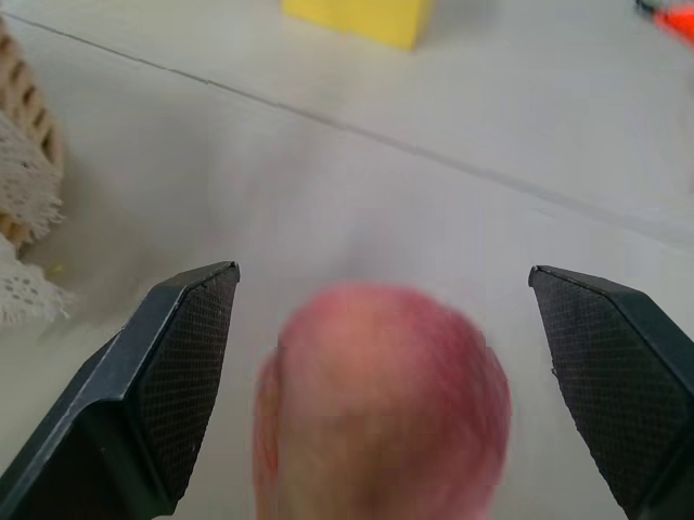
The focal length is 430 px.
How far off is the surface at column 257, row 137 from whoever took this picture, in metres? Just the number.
0.21

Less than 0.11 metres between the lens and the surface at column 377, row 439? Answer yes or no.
Yes.

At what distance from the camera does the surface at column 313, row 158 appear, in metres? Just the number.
0.21

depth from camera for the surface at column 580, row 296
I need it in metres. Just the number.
0.08

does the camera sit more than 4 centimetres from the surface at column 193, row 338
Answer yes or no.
Yes.

